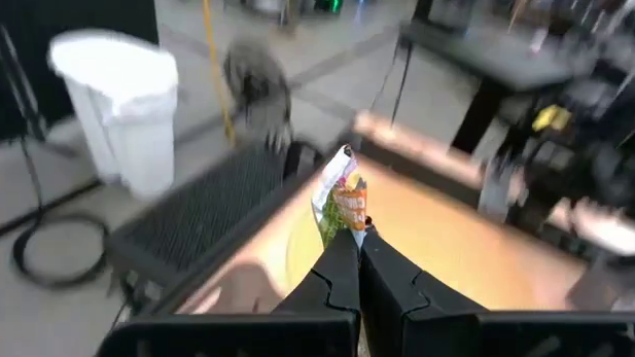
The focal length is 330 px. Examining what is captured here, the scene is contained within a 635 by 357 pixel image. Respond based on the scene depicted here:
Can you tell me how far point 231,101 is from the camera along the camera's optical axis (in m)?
2.44

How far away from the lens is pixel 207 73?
2722mm

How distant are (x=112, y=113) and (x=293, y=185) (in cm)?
101.5

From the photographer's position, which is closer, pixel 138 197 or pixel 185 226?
pixel 185 226

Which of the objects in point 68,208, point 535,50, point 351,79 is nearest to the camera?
point 535,50

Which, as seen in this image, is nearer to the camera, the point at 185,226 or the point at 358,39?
the point at 185,226

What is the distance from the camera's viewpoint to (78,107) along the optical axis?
4.374 ft

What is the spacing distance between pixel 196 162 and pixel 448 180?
5.060ft

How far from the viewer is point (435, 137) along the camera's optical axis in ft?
8.58

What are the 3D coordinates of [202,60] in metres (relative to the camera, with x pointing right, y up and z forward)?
(-0.997, 1.025, 2.891)

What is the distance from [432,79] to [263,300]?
369.4 cm

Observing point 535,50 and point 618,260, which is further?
point 535,50

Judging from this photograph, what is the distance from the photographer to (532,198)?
550mm

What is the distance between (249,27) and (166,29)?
91.0 centimetres

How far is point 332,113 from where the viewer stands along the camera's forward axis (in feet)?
8.55

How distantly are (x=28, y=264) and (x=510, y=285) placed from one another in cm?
154.0

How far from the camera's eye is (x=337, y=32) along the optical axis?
4.28m

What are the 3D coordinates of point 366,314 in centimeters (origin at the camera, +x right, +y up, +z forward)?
(1.3, -3.6, 8.7)

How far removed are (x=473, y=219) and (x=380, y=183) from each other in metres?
0.18

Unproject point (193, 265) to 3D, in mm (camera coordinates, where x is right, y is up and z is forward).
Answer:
(-148, -105, 398)

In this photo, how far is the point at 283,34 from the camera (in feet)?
12.52

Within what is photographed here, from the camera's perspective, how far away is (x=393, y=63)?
3666mm

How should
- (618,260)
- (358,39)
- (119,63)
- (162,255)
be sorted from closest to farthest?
(618,260) < (162,255) < (119,63) < (358,39)
